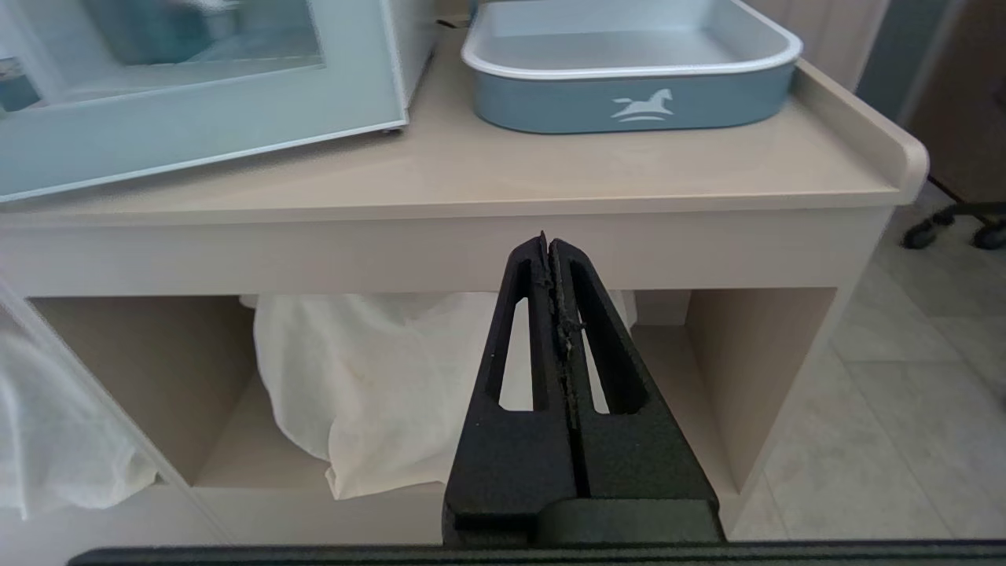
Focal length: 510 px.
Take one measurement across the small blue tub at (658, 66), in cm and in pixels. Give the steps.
Physical span ~ 30.7 cm
Edges: (470, 66), (794, 66)
Span in the image = 794 - 470 = 324 px
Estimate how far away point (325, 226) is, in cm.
43.4
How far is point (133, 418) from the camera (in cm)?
66.2
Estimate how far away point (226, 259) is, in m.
0.463
